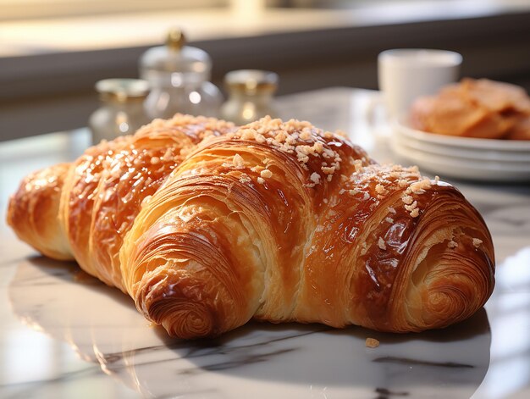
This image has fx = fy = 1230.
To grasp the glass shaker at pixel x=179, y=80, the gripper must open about 0.07 m.
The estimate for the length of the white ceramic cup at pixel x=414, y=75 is 0.08 m.
